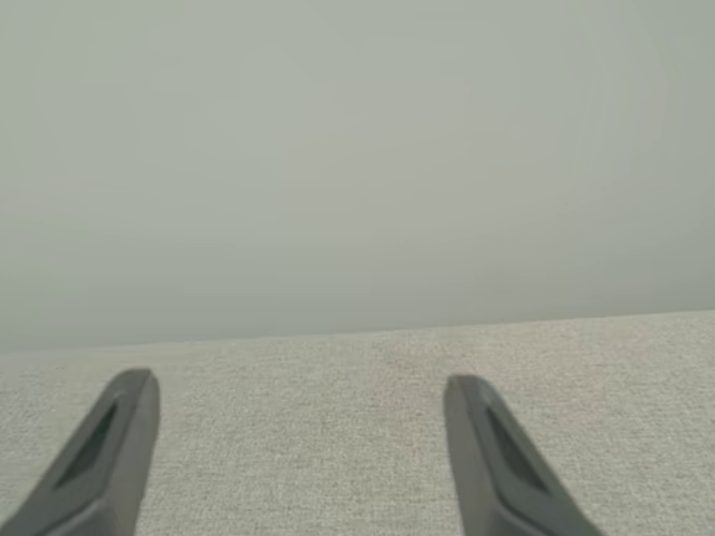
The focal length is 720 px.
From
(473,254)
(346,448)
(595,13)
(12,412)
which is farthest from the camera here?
(473,254)

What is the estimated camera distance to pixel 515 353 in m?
0.408

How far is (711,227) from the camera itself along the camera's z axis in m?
0.580

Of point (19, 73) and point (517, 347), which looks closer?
point (517, 347)

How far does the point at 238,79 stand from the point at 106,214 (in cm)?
17.8

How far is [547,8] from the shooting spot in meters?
0.530

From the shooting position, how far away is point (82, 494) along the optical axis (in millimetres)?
79

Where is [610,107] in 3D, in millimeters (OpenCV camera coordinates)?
(179, -114, 553)

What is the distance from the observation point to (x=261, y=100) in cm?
58.0

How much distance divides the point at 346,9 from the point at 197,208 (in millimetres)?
206

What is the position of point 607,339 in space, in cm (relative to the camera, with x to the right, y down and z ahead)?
(13.6, 4.0, 41.6)

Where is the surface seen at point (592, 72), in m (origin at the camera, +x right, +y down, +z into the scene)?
(0.163, -0.137, 0.544)

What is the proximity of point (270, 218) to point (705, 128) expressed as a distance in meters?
0.333

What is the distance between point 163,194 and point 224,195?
0.057 meters

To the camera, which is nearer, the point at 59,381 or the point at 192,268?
the point at 59,381

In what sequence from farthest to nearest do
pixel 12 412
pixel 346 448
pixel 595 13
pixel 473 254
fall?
pixel 473 254 → pixel 595 13 → pixel 12 412 → pixel 346 448

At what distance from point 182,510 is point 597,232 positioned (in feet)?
1.362

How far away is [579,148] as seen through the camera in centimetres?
56.6

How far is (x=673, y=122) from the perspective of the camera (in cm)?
55.2

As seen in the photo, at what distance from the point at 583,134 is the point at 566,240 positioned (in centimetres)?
8.5

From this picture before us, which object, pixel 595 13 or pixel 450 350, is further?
pixel 595 13

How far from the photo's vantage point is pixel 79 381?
41.1 cm

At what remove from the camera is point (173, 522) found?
0.287m
